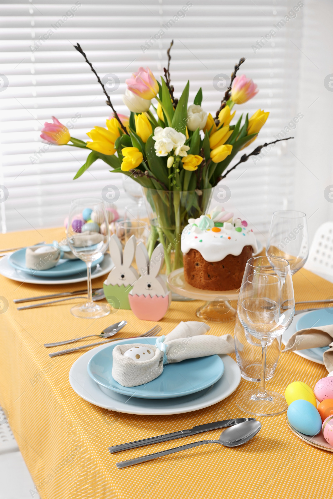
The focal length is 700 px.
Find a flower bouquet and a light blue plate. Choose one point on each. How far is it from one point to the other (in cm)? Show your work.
Flower bouquet: at (170, 147), depth ~ 138.3 cm
Light blue plate: at (165, 381), depth ~ 107.1 cm
Difference in the image plane ~ 40.6 cm
Depth difference = 138.3 - 107.1 = 31.2 cm
Total distance = sqrt(difference in the image plane**2 + depth difference**2) = sqrt(40.6**2 + 31.2**2) = 51.2 cm
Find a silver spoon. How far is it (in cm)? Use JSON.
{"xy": [223, 439], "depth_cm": 96.7}
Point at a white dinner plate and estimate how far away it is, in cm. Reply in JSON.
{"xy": [151, 404], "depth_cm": 102.8}
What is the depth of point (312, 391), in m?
1.044
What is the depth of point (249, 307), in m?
1.026
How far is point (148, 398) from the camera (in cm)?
103.5
